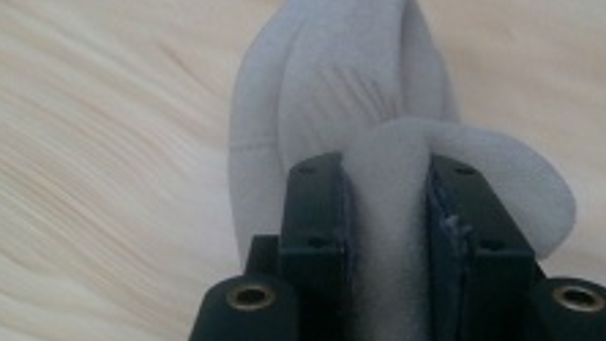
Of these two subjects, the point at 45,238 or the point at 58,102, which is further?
the point at 58,102

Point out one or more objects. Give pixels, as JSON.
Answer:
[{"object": "beige fabric", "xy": [358, 126]}]

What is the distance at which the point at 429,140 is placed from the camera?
11.1 centimetres

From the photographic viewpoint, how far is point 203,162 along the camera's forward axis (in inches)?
8.09

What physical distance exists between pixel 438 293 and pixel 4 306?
0.495 feet

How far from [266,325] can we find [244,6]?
0.203m

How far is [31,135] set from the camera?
8.77 inches

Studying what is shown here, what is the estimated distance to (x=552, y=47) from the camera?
21.6cm

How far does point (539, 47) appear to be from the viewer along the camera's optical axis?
21.6cm

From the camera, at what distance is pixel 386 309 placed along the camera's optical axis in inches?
3.37

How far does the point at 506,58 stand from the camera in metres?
0.215

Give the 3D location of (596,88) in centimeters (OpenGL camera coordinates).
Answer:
(10.2, 2.8, -20.2)

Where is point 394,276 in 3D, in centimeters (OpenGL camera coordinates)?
(1.4, -1.6, -8.8)

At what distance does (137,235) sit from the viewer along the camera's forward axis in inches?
7.55

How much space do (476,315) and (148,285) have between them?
0.418ft

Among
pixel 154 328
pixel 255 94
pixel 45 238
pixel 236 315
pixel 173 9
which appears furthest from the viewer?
pixel 173 9

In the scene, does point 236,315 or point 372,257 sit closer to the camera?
point 236,315
